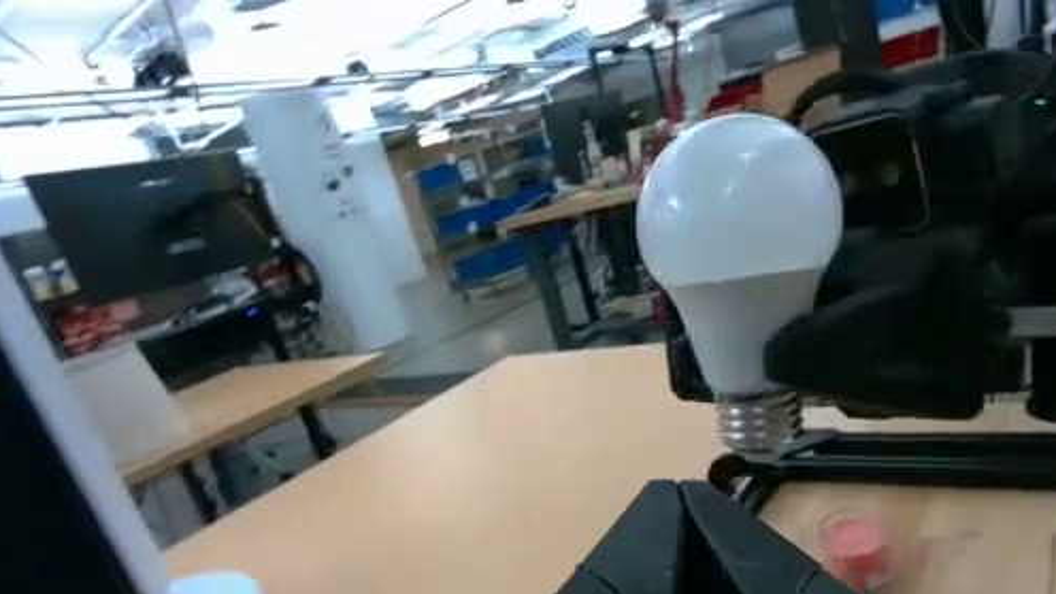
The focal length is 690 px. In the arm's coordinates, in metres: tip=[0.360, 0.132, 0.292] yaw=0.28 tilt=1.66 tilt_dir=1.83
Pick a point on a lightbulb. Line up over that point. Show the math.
Lightbulb: pixel (739, 205)
Where the gripper would land: below the picture
Offset right in the picture ~ 0.031 m
Offset up in the picture ~ 0.079 m
Picture right, in the arm's axes = (cos(yaw), sin(yaw)) = (cos(0.28), sin(0.28)) = (0.961, 0.276)
Picture up, in the arm's axes = (-sin(yaw), cos(yaw)) = (-0.276, 0.961)
Move = offset right * picture right + offset up * picture up = 0.031 * (0.961, 0.276) + 0.079 * (-0.276, 0.961) = (0.008, 0.084) m
New position = tip + move = (0.360, 0.132) + (0.008, 0.084) = (0.368, 0.216) m
Distance to move = sqrt(0.008**2 + 0.084**2) = 0.084 m
Already lined up (within 0.02 m)? 0.084 >= 0.02, so no
